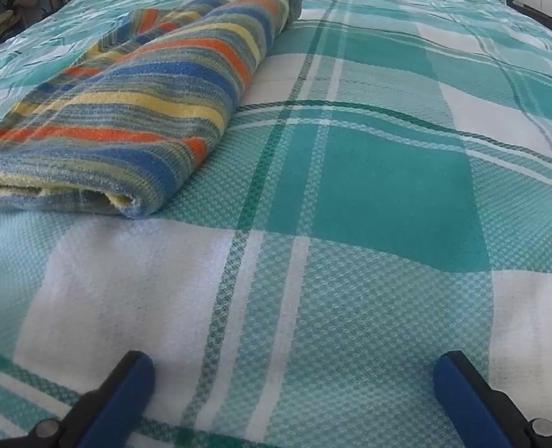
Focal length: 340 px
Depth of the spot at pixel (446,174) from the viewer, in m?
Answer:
0.142 meters
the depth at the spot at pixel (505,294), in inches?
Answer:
4.0 inches
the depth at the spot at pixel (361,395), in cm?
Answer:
8.8 centimeters
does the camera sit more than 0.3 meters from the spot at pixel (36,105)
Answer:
no
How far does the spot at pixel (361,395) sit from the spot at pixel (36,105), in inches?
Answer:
10.8 inches
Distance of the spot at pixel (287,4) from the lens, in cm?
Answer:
24.2 centimeters
